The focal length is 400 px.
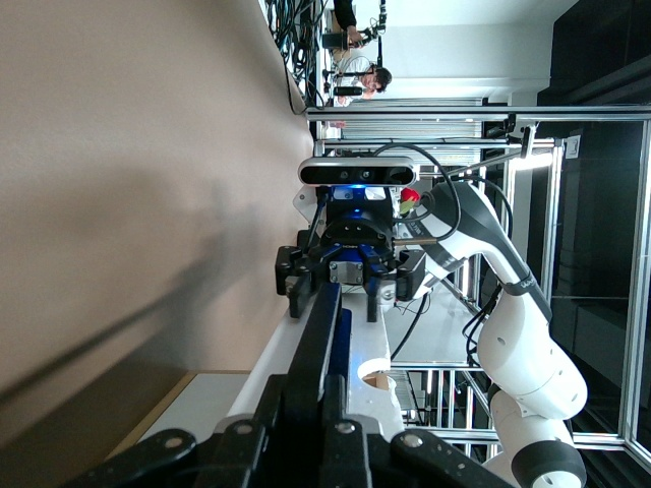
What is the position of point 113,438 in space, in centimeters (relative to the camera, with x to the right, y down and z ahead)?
(-17.5, 15.5, 31.8)

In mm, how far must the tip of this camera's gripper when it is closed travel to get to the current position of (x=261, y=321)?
645

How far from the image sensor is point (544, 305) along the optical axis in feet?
1.83

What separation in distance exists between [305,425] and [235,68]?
0.60 meters

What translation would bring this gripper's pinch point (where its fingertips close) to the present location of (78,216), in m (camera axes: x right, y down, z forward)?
(-0.162, -0.085, 0.106)

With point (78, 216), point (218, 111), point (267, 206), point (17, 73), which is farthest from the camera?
point (267, 206)

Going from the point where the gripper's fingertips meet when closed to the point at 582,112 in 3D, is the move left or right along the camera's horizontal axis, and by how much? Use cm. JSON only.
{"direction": "right", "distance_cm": 85.7}

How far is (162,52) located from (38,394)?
317 millimetres

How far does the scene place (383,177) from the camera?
353mm

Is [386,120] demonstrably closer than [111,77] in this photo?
No

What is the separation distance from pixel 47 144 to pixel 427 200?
0.44 metres

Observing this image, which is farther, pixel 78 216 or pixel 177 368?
pixel 177 368

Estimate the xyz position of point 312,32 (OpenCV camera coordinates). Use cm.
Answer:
(-4.7, -63.8, 115.4)

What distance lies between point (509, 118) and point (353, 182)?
1.19 m

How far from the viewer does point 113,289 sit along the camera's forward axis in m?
0.31

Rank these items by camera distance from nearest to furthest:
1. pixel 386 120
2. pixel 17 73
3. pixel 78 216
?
pixel 17 73
pixel 78 216
pixel 386 120

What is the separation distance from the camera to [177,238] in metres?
0.42

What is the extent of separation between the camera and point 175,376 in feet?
1.39

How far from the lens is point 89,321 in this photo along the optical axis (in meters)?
0.28

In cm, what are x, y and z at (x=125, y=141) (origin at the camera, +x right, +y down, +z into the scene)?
(-16.8, -8.8, 32.5)

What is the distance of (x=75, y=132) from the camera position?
0.874 feet

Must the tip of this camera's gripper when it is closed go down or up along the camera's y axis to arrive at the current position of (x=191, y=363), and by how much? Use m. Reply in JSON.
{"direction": "down", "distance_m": 0.074}

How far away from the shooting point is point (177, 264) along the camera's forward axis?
1.390ft

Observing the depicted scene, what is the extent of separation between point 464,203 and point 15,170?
1.571 feet

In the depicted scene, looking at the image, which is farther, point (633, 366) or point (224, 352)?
point (633, 366)

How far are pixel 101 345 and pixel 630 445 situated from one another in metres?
1.79

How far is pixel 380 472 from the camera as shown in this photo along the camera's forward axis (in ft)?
0.35
